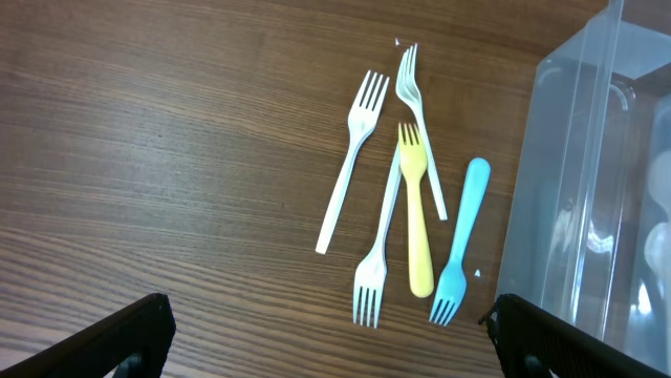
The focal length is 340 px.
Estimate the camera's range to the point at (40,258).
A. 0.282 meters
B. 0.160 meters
A.
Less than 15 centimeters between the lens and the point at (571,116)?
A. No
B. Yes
A.
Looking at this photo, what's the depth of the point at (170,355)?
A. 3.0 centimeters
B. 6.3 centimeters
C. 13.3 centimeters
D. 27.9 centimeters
D.
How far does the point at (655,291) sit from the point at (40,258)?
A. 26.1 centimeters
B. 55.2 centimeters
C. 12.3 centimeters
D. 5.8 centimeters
B.
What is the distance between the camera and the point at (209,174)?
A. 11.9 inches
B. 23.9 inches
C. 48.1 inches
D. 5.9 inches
A.
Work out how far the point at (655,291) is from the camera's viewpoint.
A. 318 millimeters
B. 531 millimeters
A.
